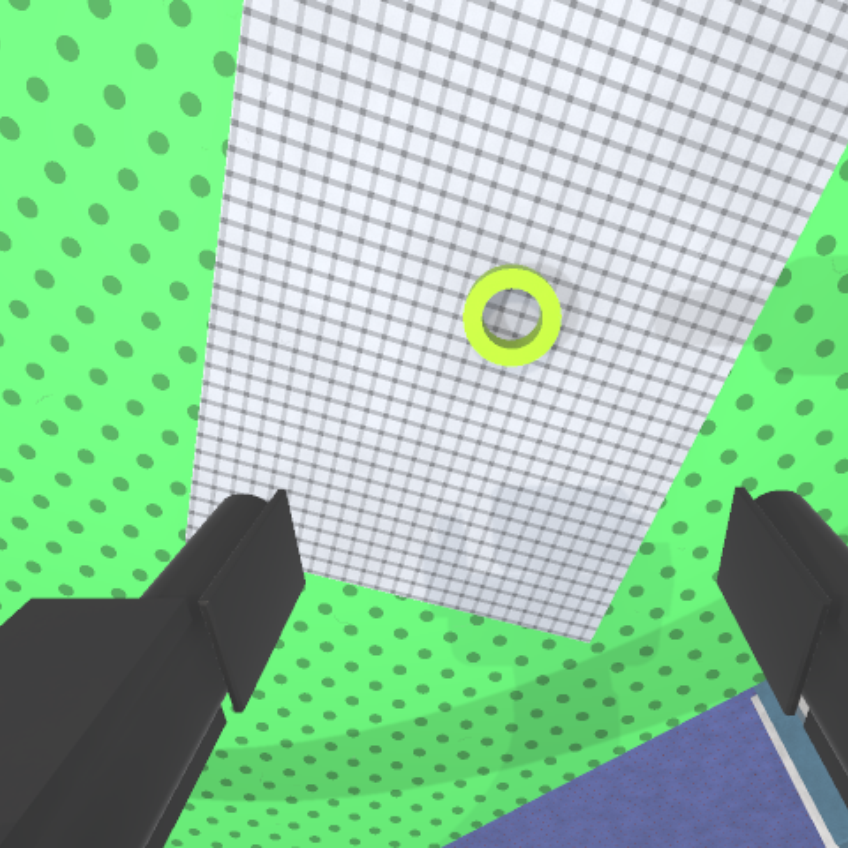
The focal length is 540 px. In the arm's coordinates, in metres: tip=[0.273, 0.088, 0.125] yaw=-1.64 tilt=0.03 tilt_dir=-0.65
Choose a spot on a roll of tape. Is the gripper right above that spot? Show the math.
Roll of tape: at (514, 347)
Going straight down, the gripper lands at: (498, 317)
Offset right in the image ≈ 0.009 m
Offset up in the image ≈ -0.012 m
Image right, in the arm's axes = (cos(yaw), sin(yaw)) = (cos(-1.64), sin(-1.64)) = (-0.069, -0.998)
Image up, in the arm's axes = (-sin(yaw), cos(yaw)) = (0.998, -0.069)
Move = offset right × image right + offset up × image up = 0.009 × (-0.069, -0.998) + (-0.012) × (0.998, -0.069) = (-0.013, -0.008) m
Target = tip + move = (0.273, 0.088) + (-0.013, -0.008) = (0.260, 0.080) m
Distance to move = √((-0.013)² + (-0.008)²) = 0.015 m
Lined up (within 0.02 m)? 0.015 < 0.02, so yes
